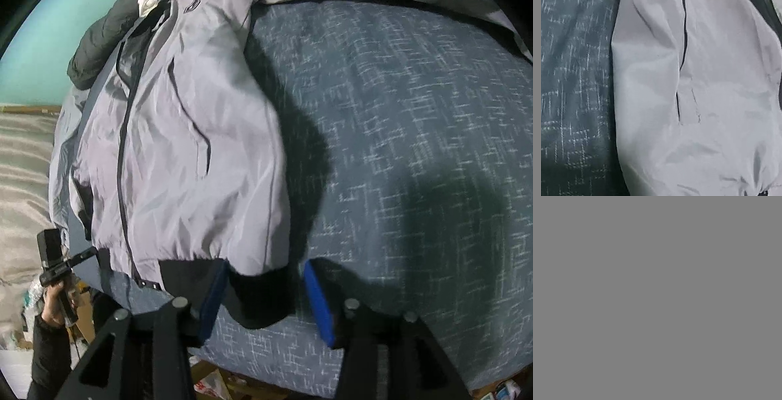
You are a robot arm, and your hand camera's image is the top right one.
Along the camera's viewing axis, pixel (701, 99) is 15.6 cm out.
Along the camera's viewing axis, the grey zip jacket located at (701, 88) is 16.1 cm out.
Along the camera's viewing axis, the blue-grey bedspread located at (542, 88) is 11.9 cm out.
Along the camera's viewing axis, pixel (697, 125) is 14.4 cm out.
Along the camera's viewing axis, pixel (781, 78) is 23.3 cm out.
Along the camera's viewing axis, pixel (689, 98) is 15.1 cm out.
